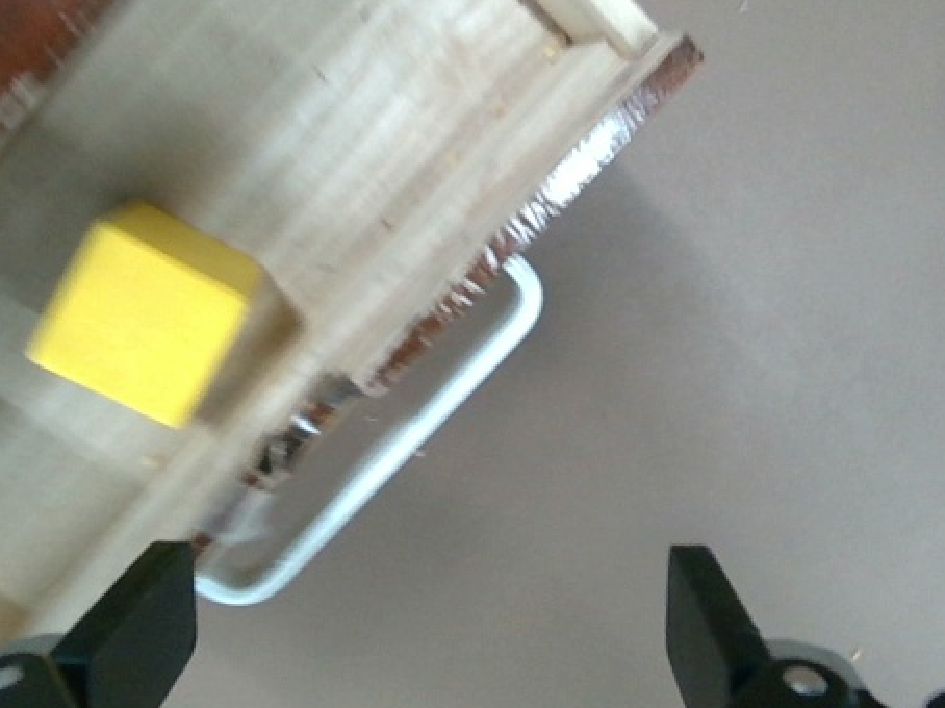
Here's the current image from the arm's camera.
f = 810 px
the yellow block, width
5.2 cm
what depth is the yellow block at
24.6 cm
